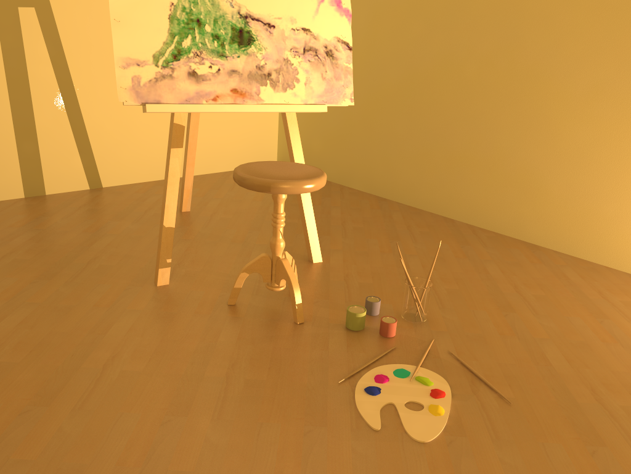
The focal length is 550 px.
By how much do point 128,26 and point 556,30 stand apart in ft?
6.90

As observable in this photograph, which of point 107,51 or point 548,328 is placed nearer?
point 548,328

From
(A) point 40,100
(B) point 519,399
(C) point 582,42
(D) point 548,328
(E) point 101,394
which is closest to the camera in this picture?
(E) point 101,394

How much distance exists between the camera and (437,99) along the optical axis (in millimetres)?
3395

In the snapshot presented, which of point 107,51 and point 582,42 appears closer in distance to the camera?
point 582,42

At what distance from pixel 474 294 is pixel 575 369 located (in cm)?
60

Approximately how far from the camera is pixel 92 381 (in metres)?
1.65

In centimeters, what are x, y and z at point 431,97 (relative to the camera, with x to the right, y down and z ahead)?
(73, -87, 343)

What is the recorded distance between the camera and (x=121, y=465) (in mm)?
1341

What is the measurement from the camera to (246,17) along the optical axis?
2.26 m

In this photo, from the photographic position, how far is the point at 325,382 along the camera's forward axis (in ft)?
5.63

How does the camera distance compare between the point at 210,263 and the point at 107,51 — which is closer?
the point at 210,263

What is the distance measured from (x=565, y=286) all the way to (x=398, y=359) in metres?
1.14

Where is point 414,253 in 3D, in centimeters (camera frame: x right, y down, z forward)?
(52, 9, 285)

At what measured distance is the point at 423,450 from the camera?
146cm

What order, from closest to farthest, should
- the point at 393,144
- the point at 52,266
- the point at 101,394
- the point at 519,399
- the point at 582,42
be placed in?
the point at 101,394 → the point at 519,399 → the point at 52,266 → the point at 582,42 → the point at 393,144

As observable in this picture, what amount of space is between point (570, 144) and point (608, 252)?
1.93ft

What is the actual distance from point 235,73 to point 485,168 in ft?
5.53

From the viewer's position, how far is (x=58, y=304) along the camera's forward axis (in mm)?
2092

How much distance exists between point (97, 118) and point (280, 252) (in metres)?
2.06

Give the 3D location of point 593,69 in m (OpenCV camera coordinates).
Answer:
(1.38, -0.83, 2.72)

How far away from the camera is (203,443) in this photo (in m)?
1.43

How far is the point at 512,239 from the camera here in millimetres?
3164
